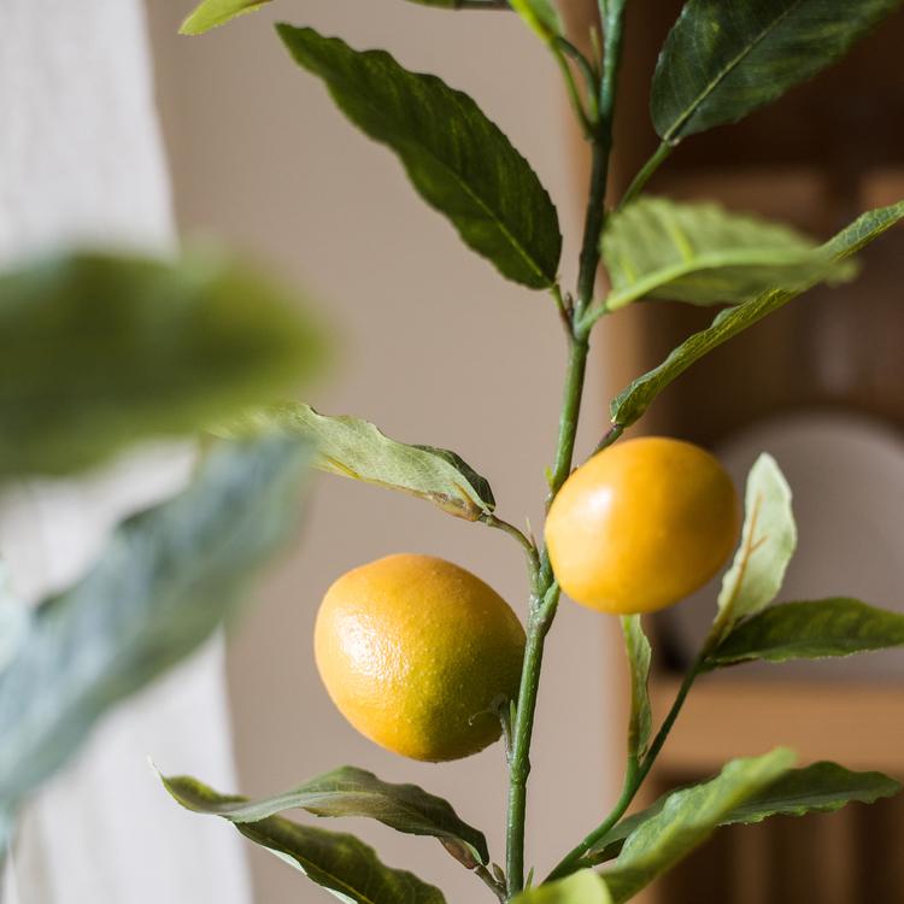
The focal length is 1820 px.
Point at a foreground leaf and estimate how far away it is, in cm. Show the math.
Position in the image: (351, 802)
Edges: (163, 780), (481, 833)
Span in the image = sqrt((481 - 163)^2 + (833 - 780)^2) = 322 px
Real span ≈ 6.8 cm
Distance = focal length * real span / span in the image = 1820 * 6.8 / 322 = 38.4 cm
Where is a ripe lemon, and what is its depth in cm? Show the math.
Position in the image: (418, 656)
Edges: (336, 581), (500, 728)
Span in the image = sqrt((500 - 336)^2 + (728 - 581)^2) = 220 px
Real span ≈ 4.5 cm
Distance = focal length * real span / span in the image = 1820 * 4.5 / 220 = 37.2 cm
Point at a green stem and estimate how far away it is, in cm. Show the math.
Position in the image: (629, 780)
Edges: (547, 881), (702, 657)
Span in the image = sqrt((702 - 547)^2 + (881 - 657)^2) = 272 px
Real span ≈ 5.7 cm
Distance = focal length * real span / span in the image = 1820 * 5.7 / 272 = 38.1 cm
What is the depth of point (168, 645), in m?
0.253
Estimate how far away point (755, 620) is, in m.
0.387
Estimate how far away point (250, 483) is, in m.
0.250
